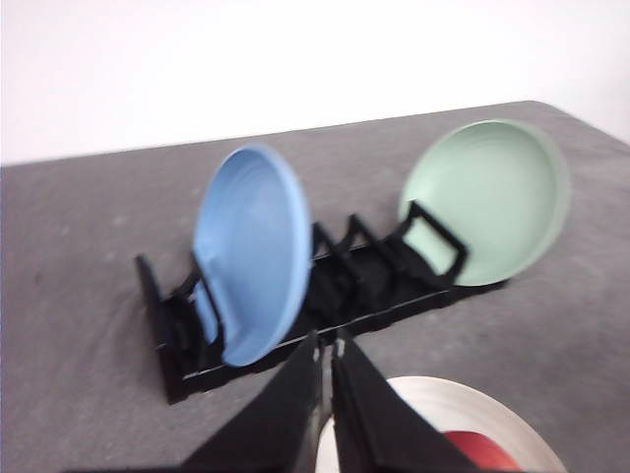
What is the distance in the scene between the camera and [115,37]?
65.0 cm

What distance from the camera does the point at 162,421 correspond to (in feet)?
1.273

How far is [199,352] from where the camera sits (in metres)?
0.415

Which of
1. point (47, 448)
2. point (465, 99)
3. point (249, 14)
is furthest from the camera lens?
point (465, 99)

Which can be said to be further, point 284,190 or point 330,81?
point 330,81

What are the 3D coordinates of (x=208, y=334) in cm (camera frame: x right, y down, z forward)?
(-11.6, 9.6, 43.4)

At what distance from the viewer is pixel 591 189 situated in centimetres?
76.4

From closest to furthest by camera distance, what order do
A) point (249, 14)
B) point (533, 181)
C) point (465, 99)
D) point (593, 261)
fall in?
point (533, 181) < point (593, 261) < point (249, 14) < point (465, 99)

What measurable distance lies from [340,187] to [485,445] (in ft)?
1.502

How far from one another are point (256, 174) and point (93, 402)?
250 millimetres

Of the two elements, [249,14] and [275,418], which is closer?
[275,418]

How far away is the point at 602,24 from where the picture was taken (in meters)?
1.041

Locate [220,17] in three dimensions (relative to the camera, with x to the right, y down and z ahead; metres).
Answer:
(-0.164, -0.335, 0.690)

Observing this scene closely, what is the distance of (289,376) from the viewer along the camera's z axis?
0.316 feet

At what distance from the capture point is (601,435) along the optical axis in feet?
1.344

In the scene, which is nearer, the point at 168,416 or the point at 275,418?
the point at 275,418

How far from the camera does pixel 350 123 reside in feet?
2.960

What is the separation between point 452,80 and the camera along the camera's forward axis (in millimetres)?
957

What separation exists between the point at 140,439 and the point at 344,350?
13.25 inches

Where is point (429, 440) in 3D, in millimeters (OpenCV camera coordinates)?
(17, 34, 75)

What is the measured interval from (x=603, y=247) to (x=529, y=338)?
24.0cm

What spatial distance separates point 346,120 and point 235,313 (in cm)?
56.6

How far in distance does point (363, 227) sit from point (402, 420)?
428 mm
